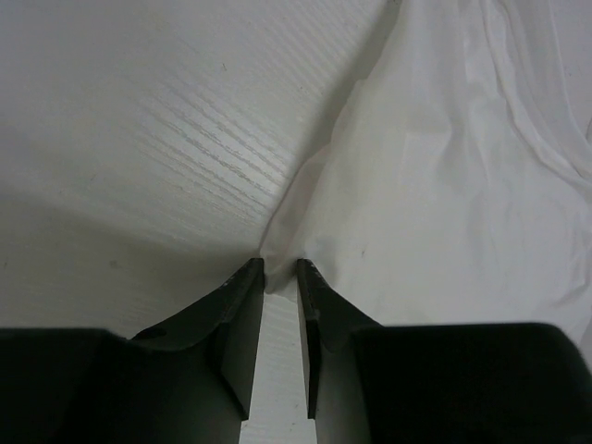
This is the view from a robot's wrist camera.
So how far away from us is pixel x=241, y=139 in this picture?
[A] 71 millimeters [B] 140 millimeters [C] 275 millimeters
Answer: B
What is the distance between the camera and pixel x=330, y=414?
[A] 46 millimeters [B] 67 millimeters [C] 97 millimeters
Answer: B
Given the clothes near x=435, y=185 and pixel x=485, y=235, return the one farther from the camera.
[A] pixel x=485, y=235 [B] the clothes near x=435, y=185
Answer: A
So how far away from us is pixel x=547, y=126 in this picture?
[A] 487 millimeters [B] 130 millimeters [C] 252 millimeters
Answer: C
